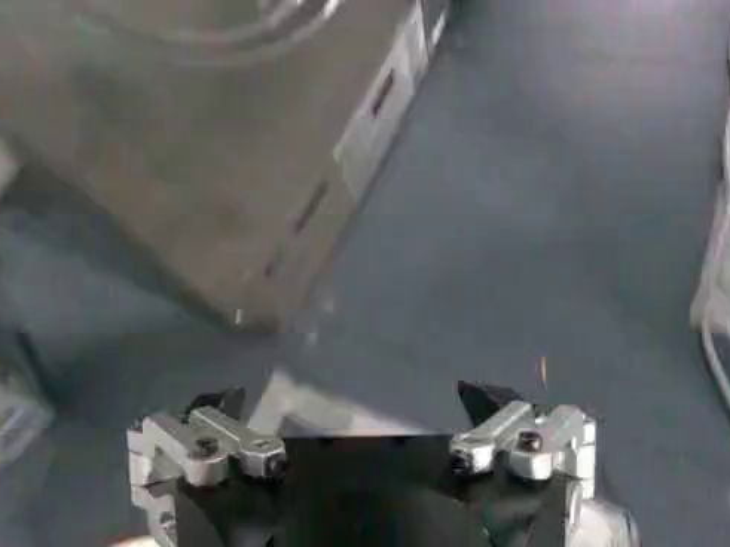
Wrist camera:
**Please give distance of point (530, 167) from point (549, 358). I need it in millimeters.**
281

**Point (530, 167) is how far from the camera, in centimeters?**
71.2

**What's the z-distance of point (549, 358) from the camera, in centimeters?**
58.6

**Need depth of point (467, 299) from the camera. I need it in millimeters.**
642

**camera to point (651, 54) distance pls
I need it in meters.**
0.756

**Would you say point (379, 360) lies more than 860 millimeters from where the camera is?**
No.

